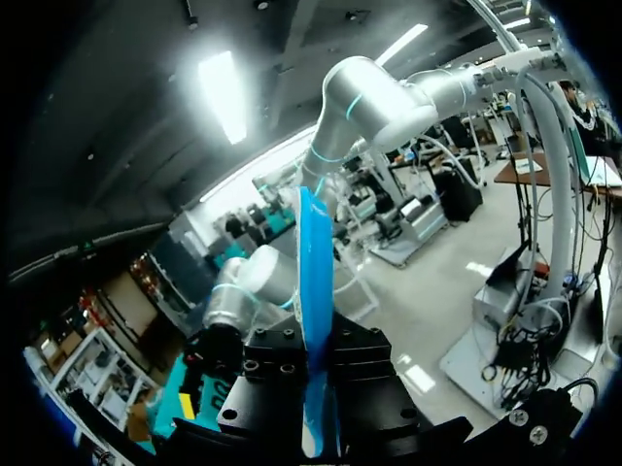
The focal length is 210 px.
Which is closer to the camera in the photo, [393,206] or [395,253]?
[395,253]

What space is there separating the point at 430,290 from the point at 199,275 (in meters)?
1.98

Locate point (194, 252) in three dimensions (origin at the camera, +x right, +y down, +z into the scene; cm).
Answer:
(-115.0, 12.8, 169.8)

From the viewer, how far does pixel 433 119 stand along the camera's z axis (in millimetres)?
267

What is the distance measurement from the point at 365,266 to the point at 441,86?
2.06 m

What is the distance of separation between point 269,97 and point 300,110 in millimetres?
1385

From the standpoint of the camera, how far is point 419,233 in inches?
68.18

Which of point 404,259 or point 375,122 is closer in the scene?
point 375,122

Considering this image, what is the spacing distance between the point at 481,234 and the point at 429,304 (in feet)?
2.78

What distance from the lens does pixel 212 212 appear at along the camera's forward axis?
439.1cm

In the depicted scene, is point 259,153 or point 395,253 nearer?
point 395,253

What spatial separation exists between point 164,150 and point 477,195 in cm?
460.5

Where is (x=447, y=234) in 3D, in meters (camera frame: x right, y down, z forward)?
(1.278, -0.048, 1.725)

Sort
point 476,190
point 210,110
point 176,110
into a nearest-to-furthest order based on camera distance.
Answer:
point 476,190, point 176,110, point 210,110

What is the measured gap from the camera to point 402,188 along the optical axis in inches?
76.38

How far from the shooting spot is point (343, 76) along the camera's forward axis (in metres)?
0.26

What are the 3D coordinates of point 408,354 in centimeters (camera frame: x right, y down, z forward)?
(55.1, 69.4, 100.7)

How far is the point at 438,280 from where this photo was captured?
135.8 centimetres

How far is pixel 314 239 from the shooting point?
0.08 metres

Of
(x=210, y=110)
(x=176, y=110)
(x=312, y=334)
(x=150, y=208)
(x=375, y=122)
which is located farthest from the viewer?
(x=150, y=208)

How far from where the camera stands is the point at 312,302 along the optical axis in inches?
3.22

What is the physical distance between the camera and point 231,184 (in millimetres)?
4402

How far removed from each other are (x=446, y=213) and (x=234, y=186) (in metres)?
4.28
